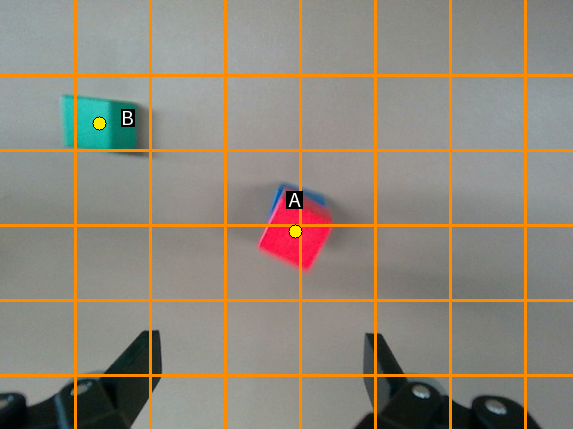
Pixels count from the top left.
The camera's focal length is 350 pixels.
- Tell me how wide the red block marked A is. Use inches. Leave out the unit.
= 2.0
